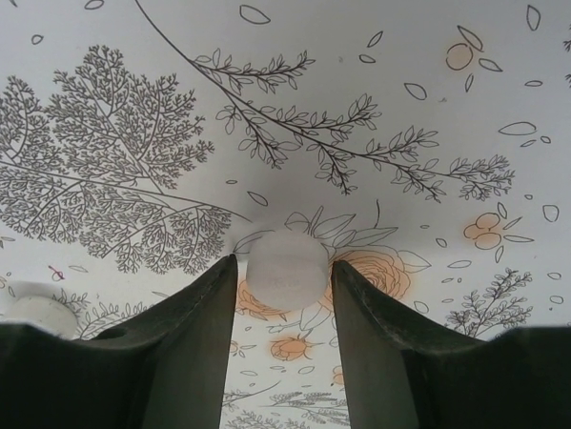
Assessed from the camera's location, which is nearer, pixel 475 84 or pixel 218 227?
pixel 475 84

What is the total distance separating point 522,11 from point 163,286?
0.160 metres

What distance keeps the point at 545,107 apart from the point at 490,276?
7.1 cm

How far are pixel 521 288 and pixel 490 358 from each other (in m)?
0.143

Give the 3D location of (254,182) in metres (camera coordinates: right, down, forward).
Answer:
(-0.011, -0.011, 0.133)

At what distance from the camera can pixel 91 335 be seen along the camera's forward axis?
18.8 centimetres

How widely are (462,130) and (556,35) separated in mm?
33

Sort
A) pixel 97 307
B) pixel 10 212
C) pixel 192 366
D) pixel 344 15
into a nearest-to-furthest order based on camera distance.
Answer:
pixel 192 366, pixel 344 15, pixel 10 212, pixel 97 307

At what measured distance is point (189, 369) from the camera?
0.078 meters

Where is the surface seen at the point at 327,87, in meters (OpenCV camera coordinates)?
(0.013, -0.038, 0.113)

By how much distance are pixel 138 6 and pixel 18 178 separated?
0.080 metres

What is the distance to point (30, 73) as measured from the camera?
4.50 inches

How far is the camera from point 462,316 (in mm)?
168

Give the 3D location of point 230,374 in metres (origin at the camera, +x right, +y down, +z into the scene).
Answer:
(-0.030, 0.087, 0.202)

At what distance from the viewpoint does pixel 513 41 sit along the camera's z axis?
0.103 metres

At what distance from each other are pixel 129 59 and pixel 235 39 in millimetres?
33

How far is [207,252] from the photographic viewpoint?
0.153 metres

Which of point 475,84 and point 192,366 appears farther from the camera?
point 475,84

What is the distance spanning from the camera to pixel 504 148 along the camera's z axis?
121 millimetres

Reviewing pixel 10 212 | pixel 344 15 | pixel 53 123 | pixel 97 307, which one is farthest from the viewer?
pixel 97 307

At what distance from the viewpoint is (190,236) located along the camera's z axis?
148mm

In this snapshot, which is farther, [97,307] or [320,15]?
[97,307]

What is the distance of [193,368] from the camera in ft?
0.265
